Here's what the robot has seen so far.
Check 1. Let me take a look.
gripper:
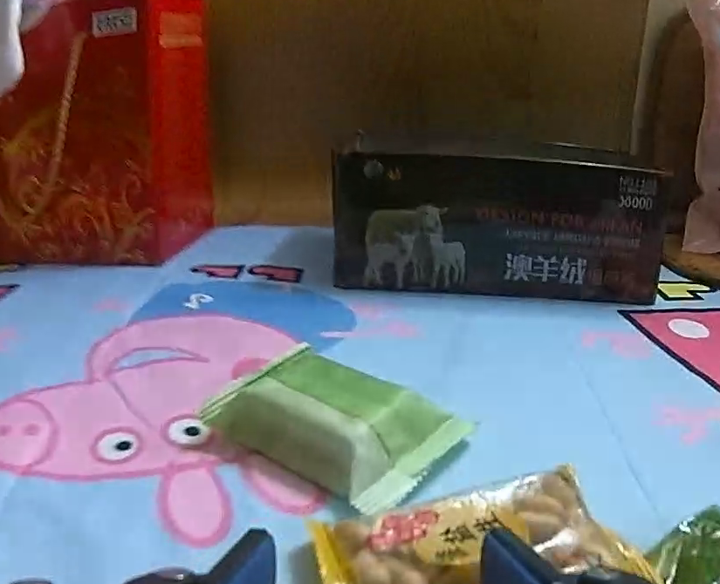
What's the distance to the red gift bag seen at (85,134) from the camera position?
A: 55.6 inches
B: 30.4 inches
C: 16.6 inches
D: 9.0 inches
C
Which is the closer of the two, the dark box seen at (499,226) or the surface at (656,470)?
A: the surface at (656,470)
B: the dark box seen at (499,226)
A
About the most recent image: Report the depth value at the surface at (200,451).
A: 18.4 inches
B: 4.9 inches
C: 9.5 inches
C
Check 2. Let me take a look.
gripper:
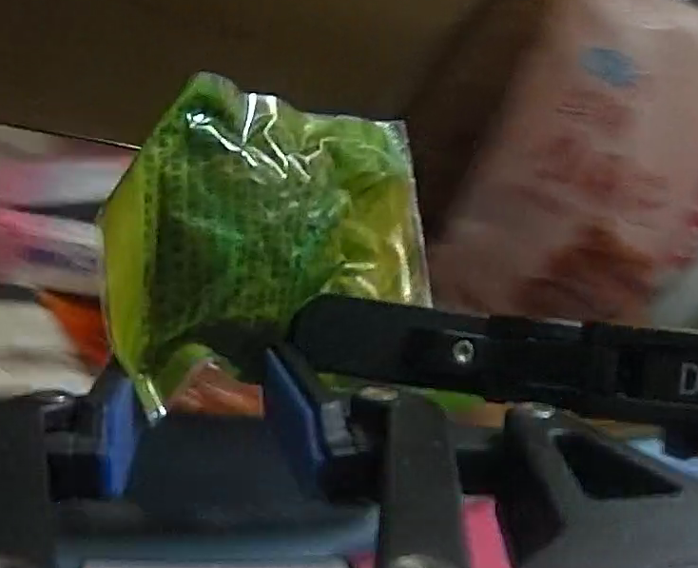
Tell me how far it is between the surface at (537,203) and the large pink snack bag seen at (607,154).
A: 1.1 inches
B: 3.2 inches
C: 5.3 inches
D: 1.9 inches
D
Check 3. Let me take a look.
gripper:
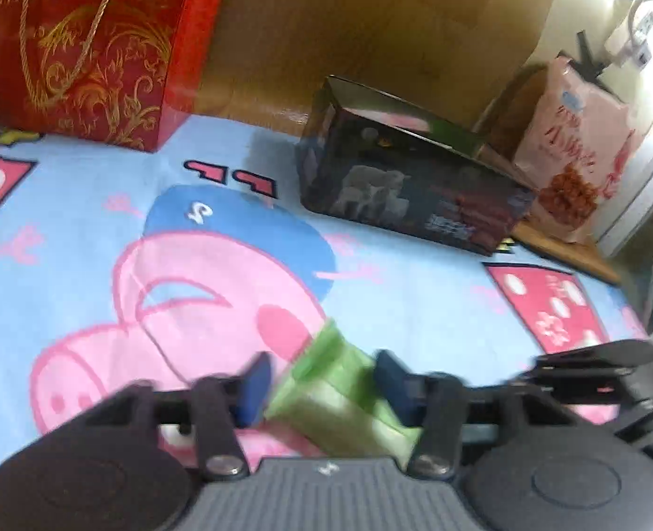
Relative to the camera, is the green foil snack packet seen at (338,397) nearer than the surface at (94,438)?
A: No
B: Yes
A
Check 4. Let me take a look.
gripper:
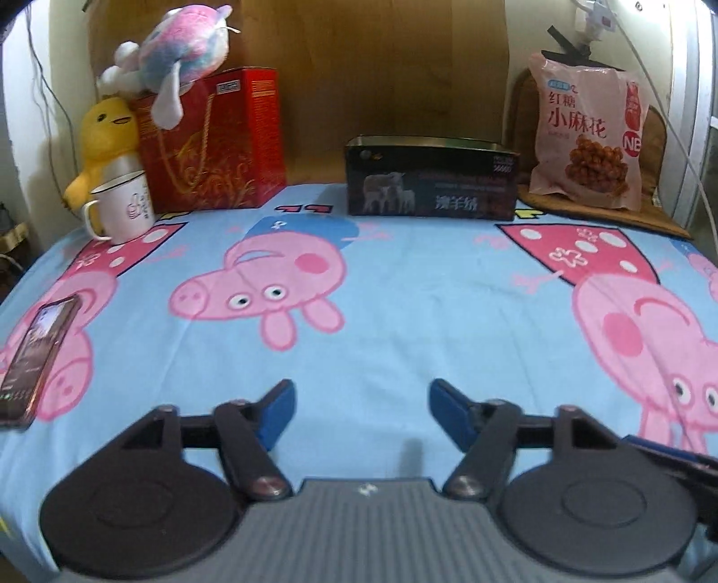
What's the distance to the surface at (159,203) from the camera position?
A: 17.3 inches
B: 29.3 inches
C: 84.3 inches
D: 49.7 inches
A
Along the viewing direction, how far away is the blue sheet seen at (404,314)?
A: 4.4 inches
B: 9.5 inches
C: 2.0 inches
B
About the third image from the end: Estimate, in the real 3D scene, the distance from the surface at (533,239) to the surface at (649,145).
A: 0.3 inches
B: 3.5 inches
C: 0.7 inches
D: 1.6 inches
B
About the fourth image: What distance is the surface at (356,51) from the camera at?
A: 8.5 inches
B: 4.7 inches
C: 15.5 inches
C
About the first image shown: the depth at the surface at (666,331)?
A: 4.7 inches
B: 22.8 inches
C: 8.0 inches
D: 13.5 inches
D
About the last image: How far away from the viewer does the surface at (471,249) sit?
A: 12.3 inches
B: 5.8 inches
A
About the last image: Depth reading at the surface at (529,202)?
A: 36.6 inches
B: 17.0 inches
B
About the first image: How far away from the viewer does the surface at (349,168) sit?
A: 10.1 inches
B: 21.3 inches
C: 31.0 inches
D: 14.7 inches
D
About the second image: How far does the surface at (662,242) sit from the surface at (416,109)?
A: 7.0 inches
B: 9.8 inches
A
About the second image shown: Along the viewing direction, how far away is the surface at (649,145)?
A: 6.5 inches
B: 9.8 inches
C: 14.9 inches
C
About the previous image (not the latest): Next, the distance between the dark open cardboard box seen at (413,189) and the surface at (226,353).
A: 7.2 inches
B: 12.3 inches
A
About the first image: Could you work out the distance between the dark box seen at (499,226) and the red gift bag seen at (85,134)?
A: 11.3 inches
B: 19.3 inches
A
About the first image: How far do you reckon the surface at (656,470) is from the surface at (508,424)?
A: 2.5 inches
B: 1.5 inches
A
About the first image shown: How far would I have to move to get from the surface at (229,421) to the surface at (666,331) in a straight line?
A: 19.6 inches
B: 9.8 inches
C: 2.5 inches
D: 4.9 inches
B
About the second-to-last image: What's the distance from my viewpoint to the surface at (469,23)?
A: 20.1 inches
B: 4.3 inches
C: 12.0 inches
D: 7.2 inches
C
